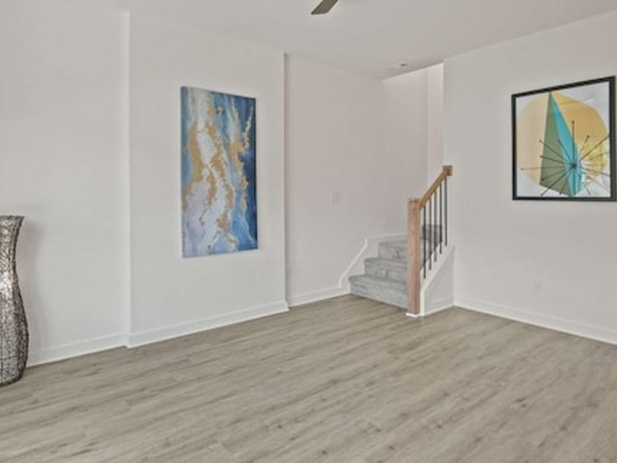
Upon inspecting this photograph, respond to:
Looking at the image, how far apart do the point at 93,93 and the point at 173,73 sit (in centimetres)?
69

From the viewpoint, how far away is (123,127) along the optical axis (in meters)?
3.40

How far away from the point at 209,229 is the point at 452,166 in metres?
2.79

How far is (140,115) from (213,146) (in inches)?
27.6

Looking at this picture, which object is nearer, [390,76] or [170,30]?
[170,30]

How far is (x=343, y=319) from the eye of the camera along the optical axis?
429 cm

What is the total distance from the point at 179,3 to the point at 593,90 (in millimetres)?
3566

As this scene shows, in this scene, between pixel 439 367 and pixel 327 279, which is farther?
pixel 327 279

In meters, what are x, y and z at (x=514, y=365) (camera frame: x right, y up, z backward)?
(1.53, -0.98, -3.21)

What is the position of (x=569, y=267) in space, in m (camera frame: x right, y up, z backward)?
(2.38, -0.32, -3.88)

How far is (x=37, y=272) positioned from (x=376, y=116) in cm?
421

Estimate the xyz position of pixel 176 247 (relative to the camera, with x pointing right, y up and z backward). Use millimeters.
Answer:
(-1191, -138, -3712)

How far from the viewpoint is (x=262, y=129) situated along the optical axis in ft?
13.8

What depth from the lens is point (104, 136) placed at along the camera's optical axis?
3.32 meters

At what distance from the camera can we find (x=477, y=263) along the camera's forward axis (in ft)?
15.0

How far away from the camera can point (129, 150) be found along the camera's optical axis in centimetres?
340

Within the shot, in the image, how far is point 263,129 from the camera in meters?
4.21

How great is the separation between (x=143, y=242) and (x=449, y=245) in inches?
129

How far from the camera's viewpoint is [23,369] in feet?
9.63

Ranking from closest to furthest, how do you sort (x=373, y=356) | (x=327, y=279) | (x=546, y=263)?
(x=373, y=356) → (x=546, y=263) → (x=327, y=279)

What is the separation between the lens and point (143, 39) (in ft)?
11.1

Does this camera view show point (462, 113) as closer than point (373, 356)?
No

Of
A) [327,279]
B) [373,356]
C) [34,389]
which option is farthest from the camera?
[327,279]
